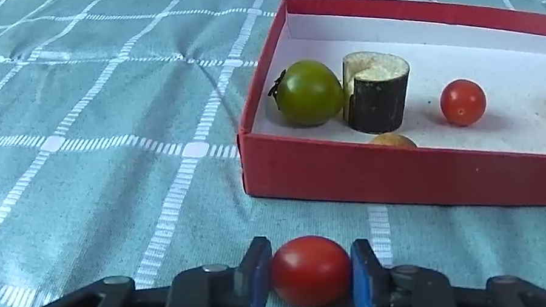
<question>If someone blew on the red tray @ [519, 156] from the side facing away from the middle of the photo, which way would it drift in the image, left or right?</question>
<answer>left</answer>
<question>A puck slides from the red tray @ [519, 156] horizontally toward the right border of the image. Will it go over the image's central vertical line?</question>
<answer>no</answer>
